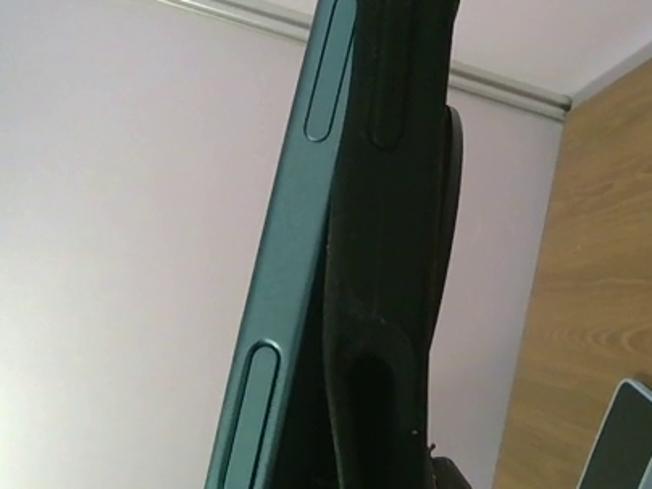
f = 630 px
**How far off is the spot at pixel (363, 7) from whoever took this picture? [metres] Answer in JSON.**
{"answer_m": 0.071}

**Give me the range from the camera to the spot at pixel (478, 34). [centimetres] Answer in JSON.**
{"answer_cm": 74.6}

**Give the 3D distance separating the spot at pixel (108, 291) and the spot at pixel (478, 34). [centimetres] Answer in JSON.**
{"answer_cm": 53.4}

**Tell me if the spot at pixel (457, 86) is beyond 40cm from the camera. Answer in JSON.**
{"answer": true}

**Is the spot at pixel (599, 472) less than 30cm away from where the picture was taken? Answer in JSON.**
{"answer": false}

